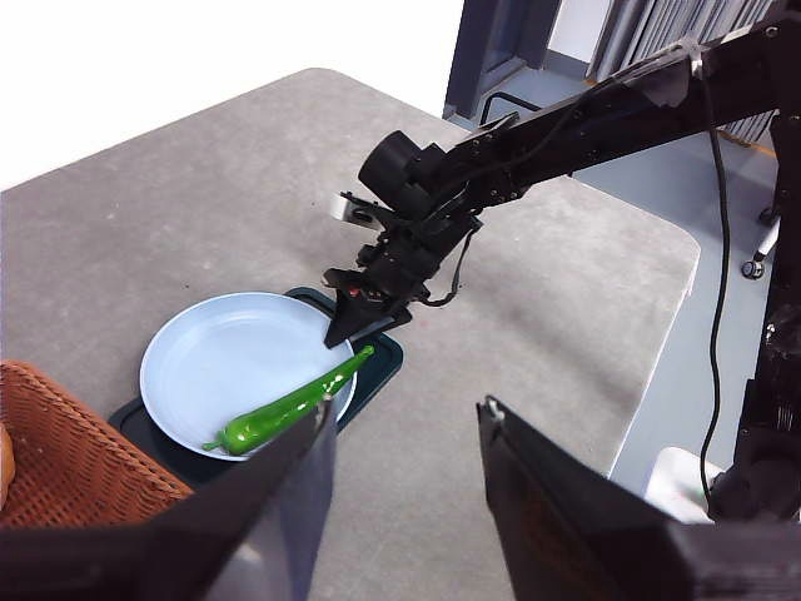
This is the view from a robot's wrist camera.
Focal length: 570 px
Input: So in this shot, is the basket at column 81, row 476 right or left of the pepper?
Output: left
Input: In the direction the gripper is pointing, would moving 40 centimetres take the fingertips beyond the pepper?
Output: yes
